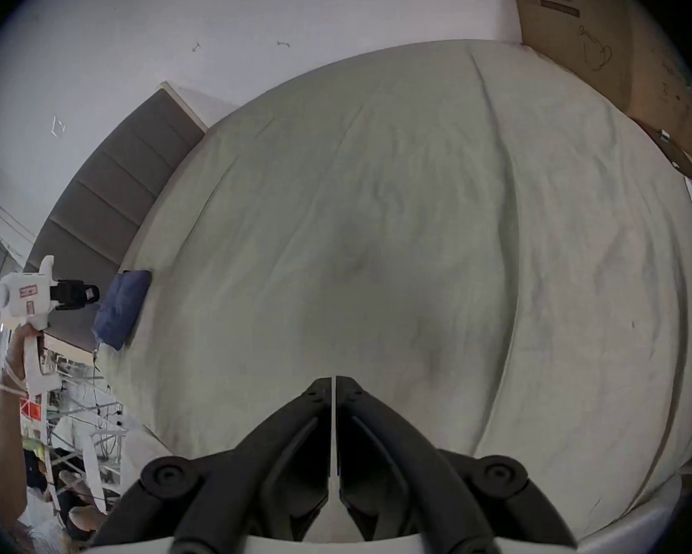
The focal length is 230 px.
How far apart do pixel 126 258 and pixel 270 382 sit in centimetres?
77.8

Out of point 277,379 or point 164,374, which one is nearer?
point 277,379

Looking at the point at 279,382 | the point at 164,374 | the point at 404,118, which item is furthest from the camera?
the point at 404,118

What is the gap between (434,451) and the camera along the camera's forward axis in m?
0.053

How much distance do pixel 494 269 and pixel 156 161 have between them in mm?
1136

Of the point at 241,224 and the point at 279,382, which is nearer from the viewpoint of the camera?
the point at 279,382

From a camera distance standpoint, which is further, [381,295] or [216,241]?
[216,241]

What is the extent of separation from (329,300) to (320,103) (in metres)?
0.466

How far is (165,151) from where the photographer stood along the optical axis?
709 mm

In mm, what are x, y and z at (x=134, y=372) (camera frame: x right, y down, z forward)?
(-362, 163, 267)

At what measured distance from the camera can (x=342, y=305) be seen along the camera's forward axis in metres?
0.192

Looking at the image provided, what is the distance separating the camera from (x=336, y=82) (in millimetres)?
482

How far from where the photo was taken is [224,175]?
0.423 m

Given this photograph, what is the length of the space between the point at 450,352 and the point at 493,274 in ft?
0.226

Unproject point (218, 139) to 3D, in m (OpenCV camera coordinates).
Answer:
(-0.428, -0.477, 0.634)

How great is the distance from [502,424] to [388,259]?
0.154 m

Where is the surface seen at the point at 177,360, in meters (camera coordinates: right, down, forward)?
(-0.219, 0.109, 0.239)

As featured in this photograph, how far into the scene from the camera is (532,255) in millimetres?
151

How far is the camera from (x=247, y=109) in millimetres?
710

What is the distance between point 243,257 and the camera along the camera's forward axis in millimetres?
269

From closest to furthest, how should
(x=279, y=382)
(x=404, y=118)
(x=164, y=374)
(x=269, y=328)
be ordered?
(x=279, y=382), (x=269, y=328), (x=164, y=374), (x=404, y=118)

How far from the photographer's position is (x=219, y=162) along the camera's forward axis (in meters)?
0.489

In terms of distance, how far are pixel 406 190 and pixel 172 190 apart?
77.0cm
